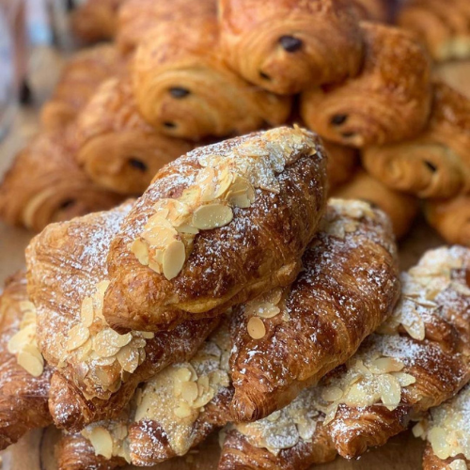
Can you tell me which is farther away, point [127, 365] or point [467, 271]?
point [467, 271]
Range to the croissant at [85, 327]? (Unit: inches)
~18.1 inches
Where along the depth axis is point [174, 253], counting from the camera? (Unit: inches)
~16.4 inches
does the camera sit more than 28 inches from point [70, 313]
no
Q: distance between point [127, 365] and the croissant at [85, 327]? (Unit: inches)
~1.1 inches
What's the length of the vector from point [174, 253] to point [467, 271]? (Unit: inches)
~8.3 inches
